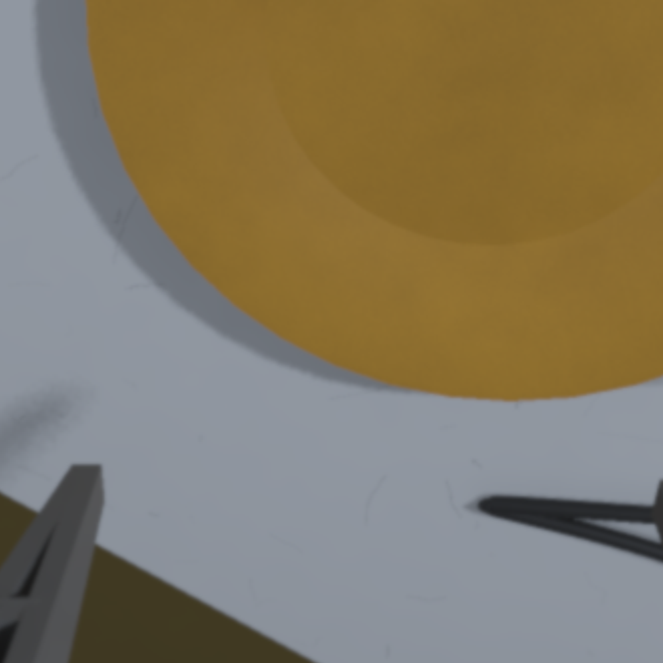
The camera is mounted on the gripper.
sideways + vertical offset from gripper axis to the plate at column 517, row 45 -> Right: 0.036 m, then up: 0.026 m.
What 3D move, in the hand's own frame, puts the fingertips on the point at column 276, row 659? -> Left: 0.018 m, then down: 0.212 m, then forward: 0.145 m.
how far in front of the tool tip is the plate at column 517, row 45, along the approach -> 0.109 m.
